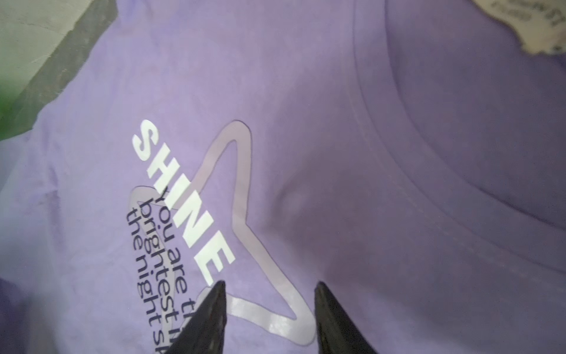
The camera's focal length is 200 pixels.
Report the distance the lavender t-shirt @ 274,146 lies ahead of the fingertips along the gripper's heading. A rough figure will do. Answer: around 6 cm
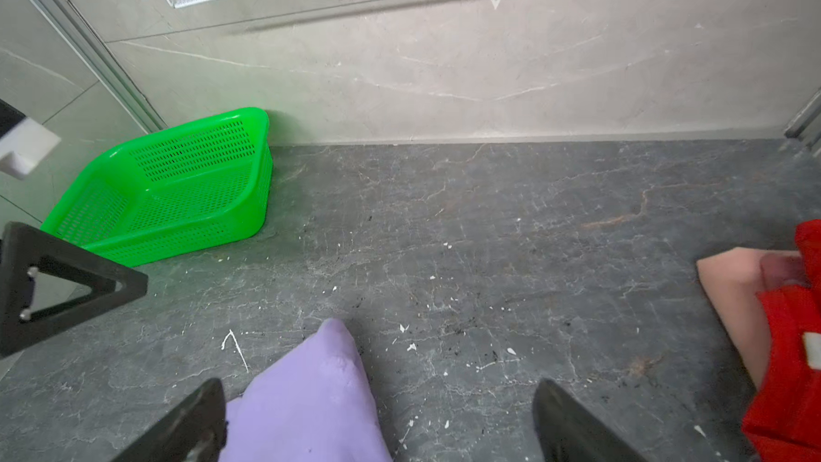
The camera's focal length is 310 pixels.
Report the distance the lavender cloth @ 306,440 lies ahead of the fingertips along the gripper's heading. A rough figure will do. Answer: around 11 cm
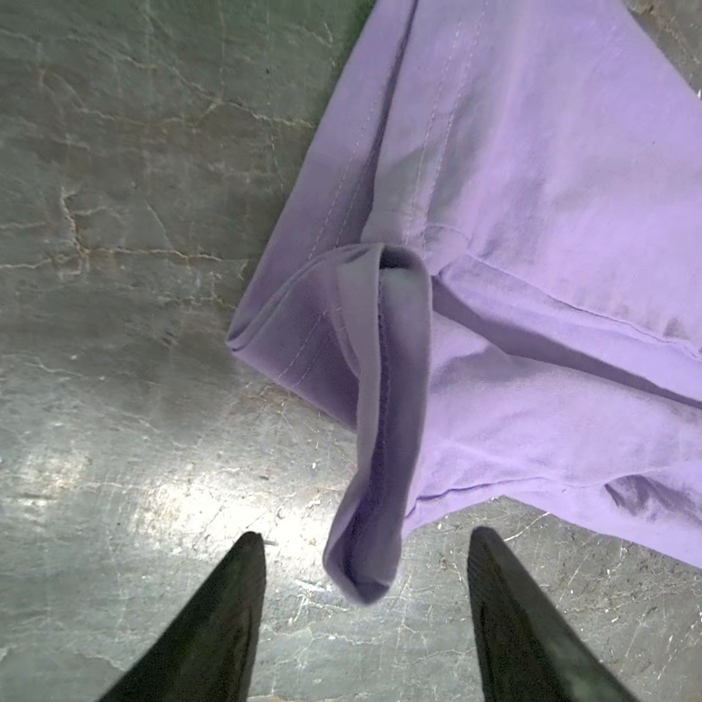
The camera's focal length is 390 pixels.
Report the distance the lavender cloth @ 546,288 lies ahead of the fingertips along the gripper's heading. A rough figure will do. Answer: around 9 cm
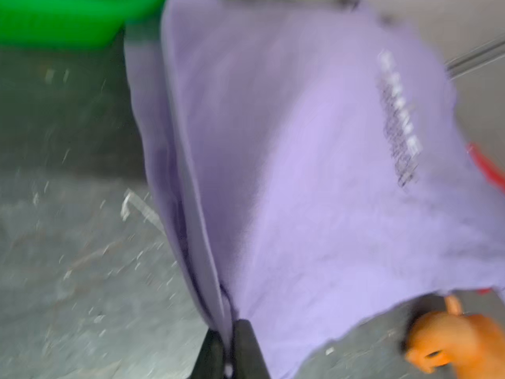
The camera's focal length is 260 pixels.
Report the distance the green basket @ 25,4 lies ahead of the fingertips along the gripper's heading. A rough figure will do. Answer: around 15 cm
